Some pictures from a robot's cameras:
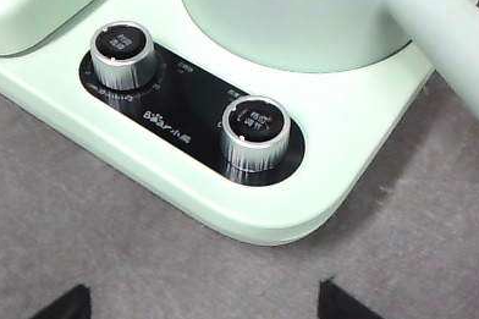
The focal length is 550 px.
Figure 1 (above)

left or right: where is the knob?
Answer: left
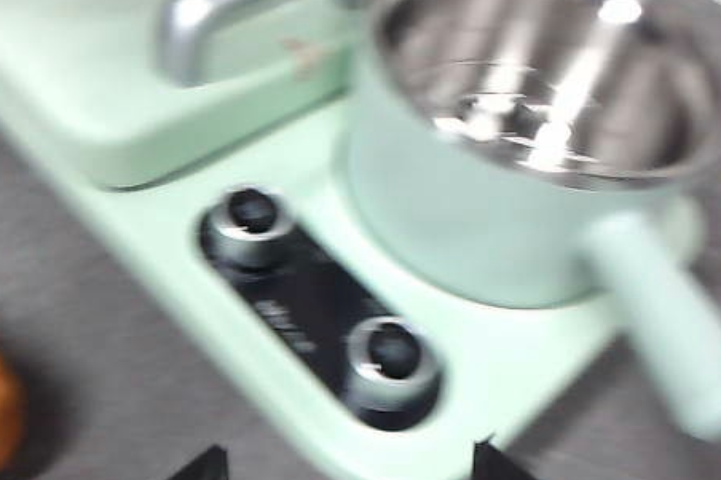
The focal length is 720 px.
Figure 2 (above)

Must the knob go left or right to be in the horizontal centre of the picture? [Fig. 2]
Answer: right
